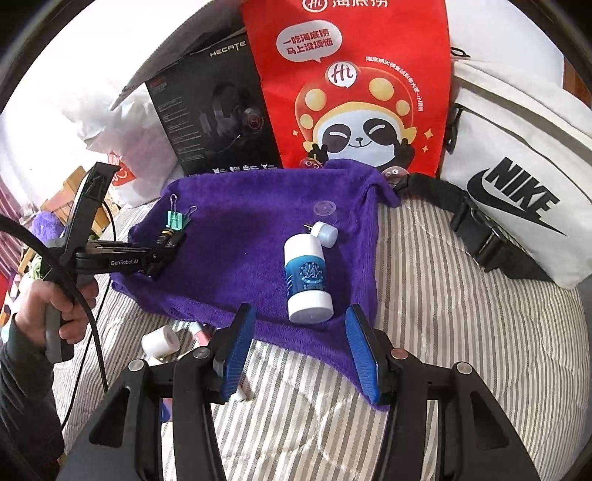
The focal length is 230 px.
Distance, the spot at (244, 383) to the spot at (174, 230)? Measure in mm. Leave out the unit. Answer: 246
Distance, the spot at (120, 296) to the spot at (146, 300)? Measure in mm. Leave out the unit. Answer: 108
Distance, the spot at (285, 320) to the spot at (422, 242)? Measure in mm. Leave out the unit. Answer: 168
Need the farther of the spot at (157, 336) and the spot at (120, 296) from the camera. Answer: spot at (120, 296)
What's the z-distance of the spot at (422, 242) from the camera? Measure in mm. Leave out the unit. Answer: 227
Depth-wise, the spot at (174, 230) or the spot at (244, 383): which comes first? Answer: spot at (244, 383)
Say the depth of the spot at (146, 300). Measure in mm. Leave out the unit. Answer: 212
